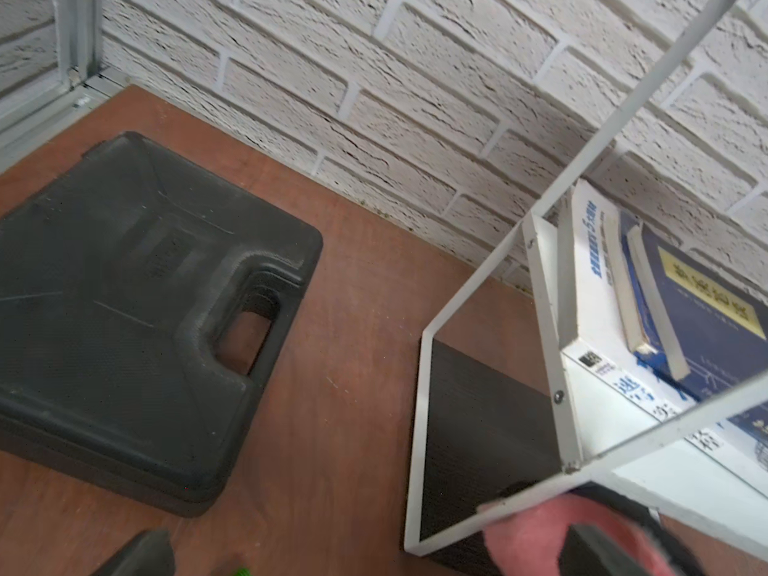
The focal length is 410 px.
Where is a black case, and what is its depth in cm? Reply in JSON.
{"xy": [47, 341], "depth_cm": 21.9}
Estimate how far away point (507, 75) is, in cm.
45.5
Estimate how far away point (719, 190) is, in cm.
50.0
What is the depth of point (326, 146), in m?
0.534
